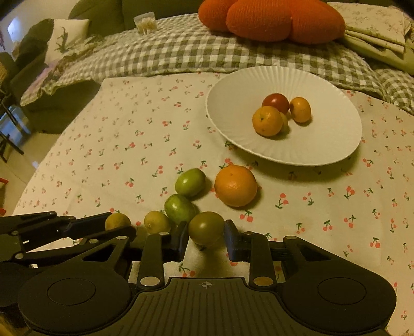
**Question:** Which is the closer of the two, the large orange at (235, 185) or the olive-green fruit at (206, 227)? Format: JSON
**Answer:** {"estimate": "olive-green fruit"}

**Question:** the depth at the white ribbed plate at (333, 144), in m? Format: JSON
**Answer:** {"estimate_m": 0.19}

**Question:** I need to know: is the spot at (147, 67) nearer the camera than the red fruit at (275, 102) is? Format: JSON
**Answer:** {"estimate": false}

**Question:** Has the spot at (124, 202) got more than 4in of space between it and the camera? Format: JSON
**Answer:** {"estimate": true}

